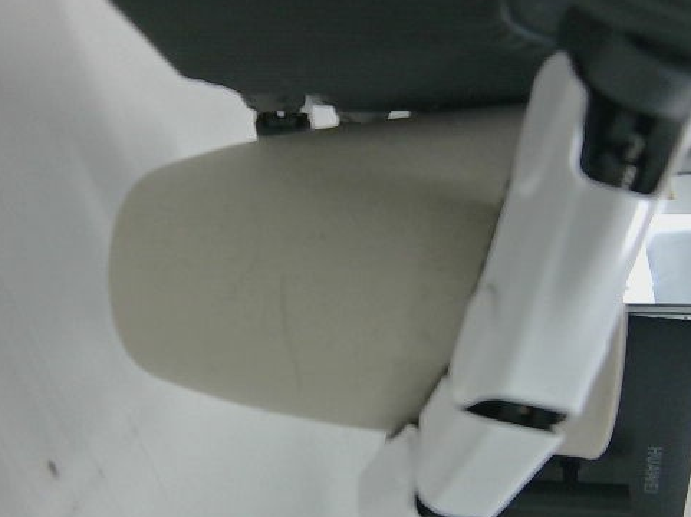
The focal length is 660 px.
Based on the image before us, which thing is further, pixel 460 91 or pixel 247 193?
pixel 247 193

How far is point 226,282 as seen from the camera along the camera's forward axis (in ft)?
0.409

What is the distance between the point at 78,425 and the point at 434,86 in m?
0.223

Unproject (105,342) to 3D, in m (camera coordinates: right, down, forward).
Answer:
(-0.099, 0.035, 0.277)

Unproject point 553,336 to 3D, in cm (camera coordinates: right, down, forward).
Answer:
(2.5, 0.9, 7.9)

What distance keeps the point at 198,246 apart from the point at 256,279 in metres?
0.015

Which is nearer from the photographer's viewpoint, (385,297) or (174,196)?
(385,297)

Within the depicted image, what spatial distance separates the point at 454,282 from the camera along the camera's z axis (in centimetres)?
10.6

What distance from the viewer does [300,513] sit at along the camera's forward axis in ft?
1.530

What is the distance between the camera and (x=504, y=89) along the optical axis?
0.316ft

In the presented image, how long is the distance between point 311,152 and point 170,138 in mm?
212

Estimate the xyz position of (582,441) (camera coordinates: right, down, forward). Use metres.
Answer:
(0.042, 0.033, 0.116)

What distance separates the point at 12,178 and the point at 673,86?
0.732 ft

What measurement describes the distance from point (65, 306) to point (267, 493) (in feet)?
0.706

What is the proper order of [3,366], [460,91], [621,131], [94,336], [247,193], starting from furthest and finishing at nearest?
[94,336]
[3,366]
[247,193]
[460,91]
[621,131]

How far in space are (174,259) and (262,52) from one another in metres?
0.055

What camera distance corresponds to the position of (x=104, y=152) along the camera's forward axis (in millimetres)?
277

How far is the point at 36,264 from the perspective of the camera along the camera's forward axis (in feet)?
0.796

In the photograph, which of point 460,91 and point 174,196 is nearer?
point 460,91

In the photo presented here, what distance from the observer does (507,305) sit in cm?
8.0

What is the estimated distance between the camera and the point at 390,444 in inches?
4.48

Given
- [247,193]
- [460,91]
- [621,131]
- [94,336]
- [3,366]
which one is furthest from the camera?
[94,336]

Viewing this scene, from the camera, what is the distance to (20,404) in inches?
9.25
